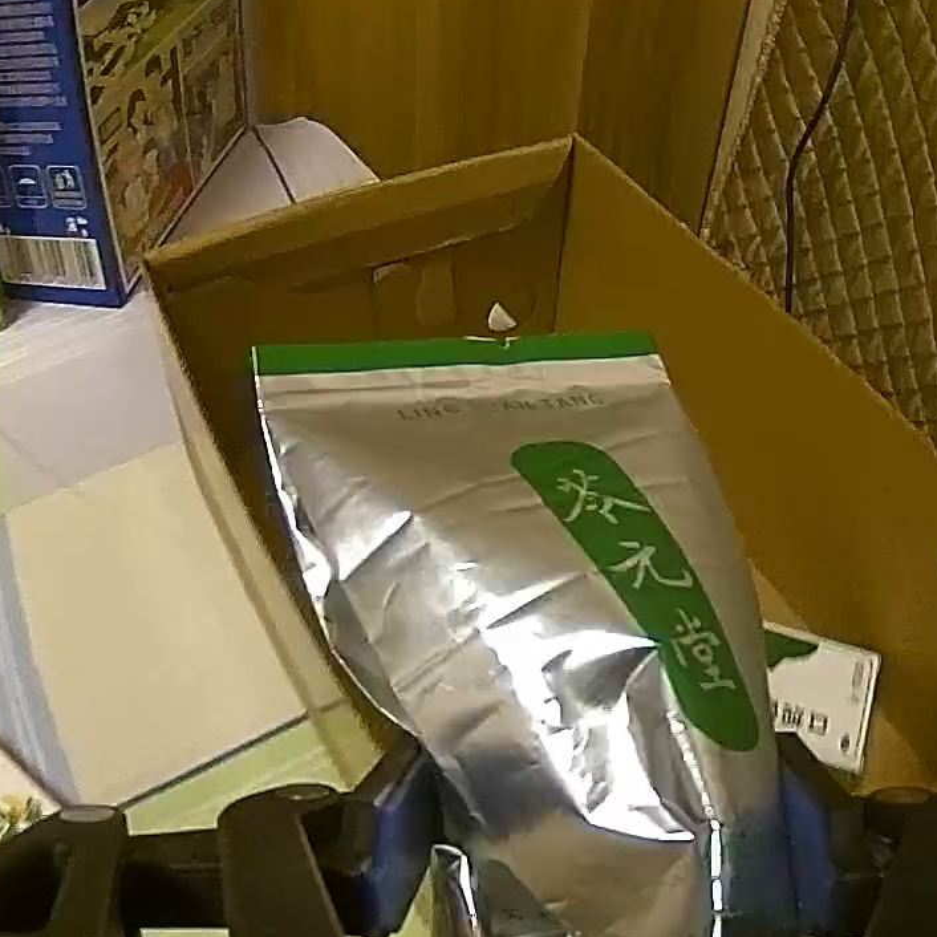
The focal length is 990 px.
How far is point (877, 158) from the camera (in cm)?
77.4
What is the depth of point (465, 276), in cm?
46.4
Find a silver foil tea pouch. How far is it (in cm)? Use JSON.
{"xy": [527, 574], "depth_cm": 13.5}
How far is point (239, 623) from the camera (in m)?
0.41
